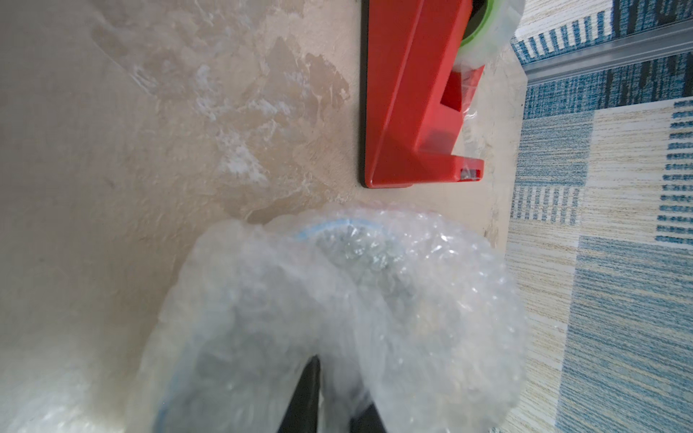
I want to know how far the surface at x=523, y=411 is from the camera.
52.7 cm
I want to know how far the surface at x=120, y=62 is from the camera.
8.6 cm
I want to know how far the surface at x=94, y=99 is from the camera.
8.3 cm
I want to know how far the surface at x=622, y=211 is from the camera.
43.5 cm
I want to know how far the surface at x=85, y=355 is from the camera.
9.0 cm
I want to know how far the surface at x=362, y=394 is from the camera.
6.9 cm
